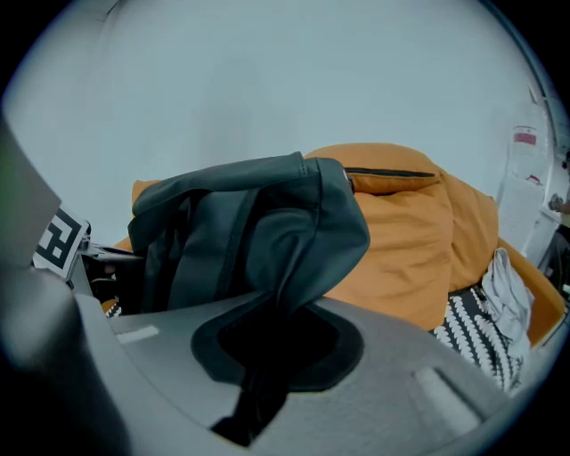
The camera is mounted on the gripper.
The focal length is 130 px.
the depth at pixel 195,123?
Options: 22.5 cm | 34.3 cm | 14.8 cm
34.3 cm
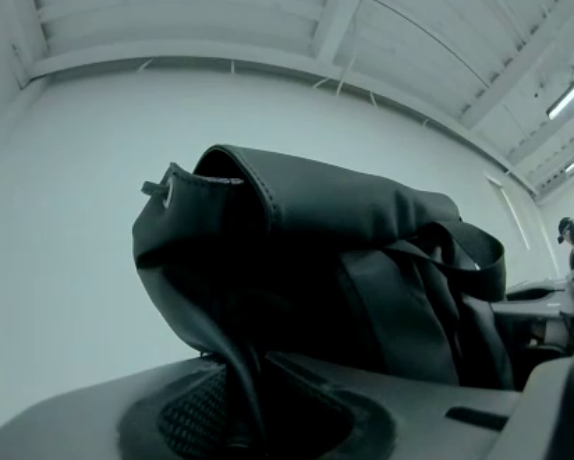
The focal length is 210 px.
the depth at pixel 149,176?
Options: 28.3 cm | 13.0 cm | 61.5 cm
61.5 cm
